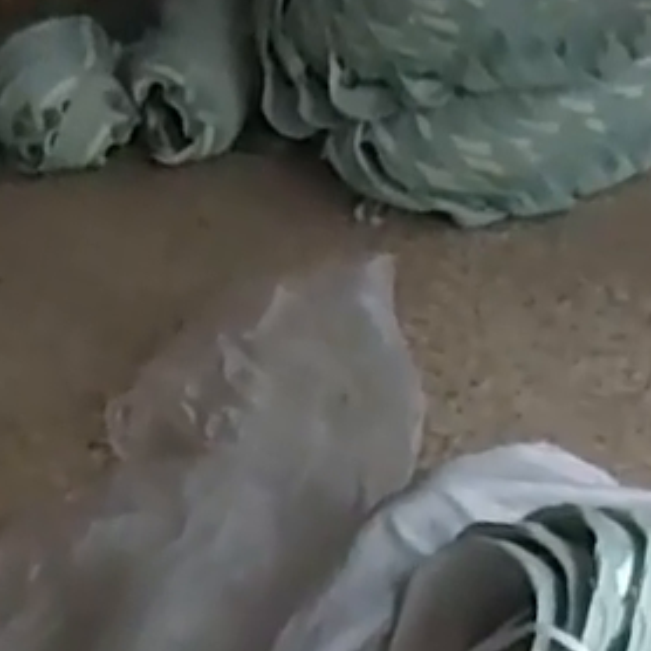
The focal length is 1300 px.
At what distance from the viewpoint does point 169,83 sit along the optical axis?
5.365 feet

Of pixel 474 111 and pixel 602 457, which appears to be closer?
pixel 602 457

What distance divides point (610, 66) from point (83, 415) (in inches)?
31.52

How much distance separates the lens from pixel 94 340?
1.375m

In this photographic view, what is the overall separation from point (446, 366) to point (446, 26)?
1.396 feet

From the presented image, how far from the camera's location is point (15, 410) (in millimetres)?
1292

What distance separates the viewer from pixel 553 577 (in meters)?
0.798

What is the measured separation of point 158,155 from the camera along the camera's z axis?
167.7cm

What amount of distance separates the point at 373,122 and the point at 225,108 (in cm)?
20.3

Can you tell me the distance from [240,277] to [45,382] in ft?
0.918

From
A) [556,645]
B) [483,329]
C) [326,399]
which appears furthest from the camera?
[483,329]

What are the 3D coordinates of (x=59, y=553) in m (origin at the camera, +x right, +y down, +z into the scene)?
(-0.229, 0.196, 1.105)

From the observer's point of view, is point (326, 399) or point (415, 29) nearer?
point (326, 399)

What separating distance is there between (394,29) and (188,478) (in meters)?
0.645

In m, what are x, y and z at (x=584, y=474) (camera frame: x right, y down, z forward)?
(0.212, 0.123, 1.086)

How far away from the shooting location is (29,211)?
164.7 centimetres

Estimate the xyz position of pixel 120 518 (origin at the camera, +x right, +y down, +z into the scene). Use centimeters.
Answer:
(-17.9, 16.9, 112.6)

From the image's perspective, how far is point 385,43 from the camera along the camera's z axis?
156.1 centimetres

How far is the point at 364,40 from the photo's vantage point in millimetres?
1568

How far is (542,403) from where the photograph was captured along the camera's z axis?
1.323m

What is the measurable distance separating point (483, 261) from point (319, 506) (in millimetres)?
515

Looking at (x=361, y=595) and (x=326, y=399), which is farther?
(x=326, y=399)

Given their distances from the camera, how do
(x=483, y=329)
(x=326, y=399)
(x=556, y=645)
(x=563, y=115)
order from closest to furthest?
1. (x=556, y=645)
2. (x=326, y=399)
3. (x=483, y=329)
4. (x=563, y=115)
